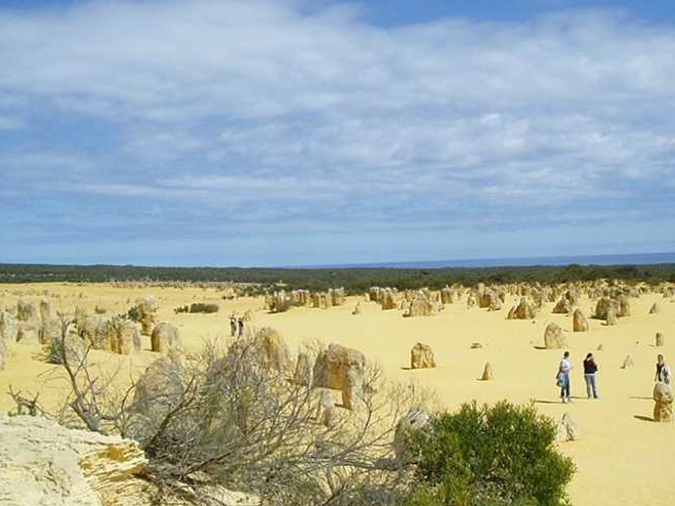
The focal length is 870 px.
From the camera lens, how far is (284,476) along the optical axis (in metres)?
8.75

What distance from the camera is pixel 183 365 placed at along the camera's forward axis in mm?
11944

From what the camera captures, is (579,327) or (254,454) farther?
(579,327)

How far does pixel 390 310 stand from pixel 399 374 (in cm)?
2006

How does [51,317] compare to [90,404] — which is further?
[51,317]

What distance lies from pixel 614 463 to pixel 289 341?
1810 centimetres

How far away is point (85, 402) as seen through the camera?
868 cm

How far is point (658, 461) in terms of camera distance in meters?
15.1

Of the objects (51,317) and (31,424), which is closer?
(31,424)

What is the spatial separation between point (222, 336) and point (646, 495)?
627 inches

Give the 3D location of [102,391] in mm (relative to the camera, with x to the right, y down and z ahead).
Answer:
(-2737, 1620, 10027)

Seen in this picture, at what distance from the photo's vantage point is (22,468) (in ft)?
14.4

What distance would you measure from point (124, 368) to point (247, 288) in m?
56.3

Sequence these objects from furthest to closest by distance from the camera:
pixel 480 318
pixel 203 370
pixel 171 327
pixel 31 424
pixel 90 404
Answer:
pixel 480 318
pixel 171 327
pixel 203 370
pixel 90 404
pixel 31 424

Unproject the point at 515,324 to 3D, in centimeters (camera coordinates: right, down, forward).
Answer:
(741, 297, 3629)

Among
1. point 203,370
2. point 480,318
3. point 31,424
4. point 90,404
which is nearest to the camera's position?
point 31,424

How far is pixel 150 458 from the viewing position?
7958 millimetres

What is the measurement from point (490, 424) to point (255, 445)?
3.38 metres

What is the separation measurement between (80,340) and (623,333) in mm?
22724

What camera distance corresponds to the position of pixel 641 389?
2195 centimetres

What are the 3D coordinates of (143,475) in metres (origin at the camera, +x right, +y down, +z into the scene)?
(-1.74, 2.00, 7.71)

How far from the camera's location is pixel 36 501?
165 inches

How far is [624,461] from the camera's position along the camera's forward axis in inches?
594
